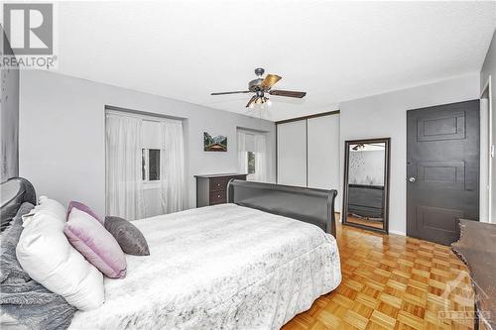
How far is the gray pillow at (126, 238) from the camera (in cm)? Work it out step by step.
Opposite edges: (112, 216), (142, 256)
Physical size ≈ 34.0 cm
Apparent size = √((142 - 112)² + (256 - 216)²) = 50 px
Focal length ≈ 220 px
Distance = focal length × physical size / apparent size = 220 × 34.0 / 50 = 149.6 cm
